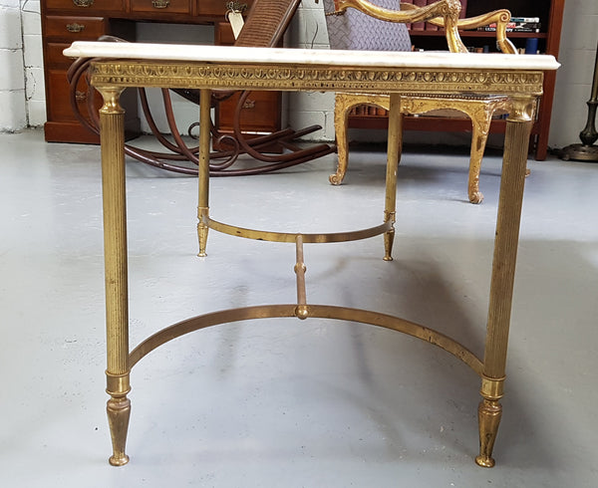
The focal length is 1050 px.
- Give me the depth of the spot at (35, 312).
- roughly 150.1 centimeters
- Give me the depth of the white marble tabletop.
- roughly 100.4 centimeters
- Give me the depth of the spot at (34, 376).
- roughly 127.4 centimeters
- Give me the depth of the brass table foot near (119, 427).
- roughly 109.0 centimeters
- Give me the depth of the fluted table leg near (115, 269).
- roughly 107.6 centimeters
- Give me the depth of the gilt metal table frame near (308, 78).
- roughly 102.6 centimeters
- Distance of the brass table foot near (119, 427) relative to the ornate gilt molding near (315, 80)?
- roughly 41.1 centimeters
- If I'm looking through this camera, how far away is the ornate gilt molding?
- roughly 102.6 centimeters
